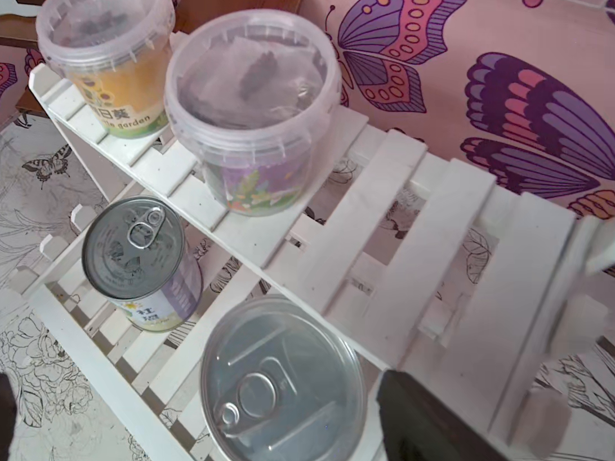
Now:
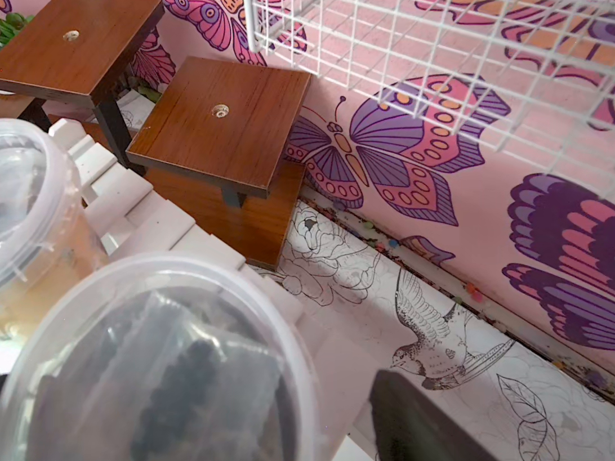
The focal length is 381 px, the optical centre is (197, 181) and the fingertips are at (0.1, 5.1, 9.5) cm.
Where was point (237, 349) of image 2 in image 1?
[288, 52]
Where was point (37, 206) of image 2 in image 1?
[155, 8]
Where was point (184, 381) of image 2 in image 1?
[261, 68]
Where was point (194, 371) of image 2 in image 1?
[265, 64]
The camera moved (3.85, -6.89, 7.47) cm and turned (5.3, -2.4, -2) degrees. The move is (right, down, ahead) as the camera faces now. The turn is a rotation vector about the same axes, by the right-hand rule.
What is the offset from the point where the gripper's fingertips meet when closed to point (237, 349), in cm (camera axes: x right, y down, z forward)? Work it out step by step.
Same point in image 1: (288, 52)
Lens distortion: small, but non-square pixels can throw off triangulation
Estimated depth ≈ 8.2 cm
Right of the camera ≈ 0.9 cm
Down from the camera ≈ 3.4 cm
Offset = (right, down, depth) − fingertips = (0.9, 3.4, 8.2) − (0.1, 5.1, 9.5) = (0.8, -1.7, -1.3) cm
Between the fingers? no
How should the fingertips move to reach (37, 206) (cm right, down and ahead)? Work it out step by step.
Same point in image 1: (155, 8)
Lens distortion: small, but non-square pixels can throw off triangulation
Estimated depth ≈ 11.5 cm
Right of the camera = (x − centre x) × depth ÷ focal length = (37 − 197) × 11.5 ÷ 381 = -4.8 cm
Down from the camera = (y − centre y) × depth ÷ focal length = (206 − 181) × 11.5 ÷ 381 = 0.8 cm
Offset = (right, down, depth) − fingertips = (-4.8, 0.8, 11.5) − (0.1, 5.1, 9.5) = (-4.9, -4.3, 2.0) cm
Between the fingers? no
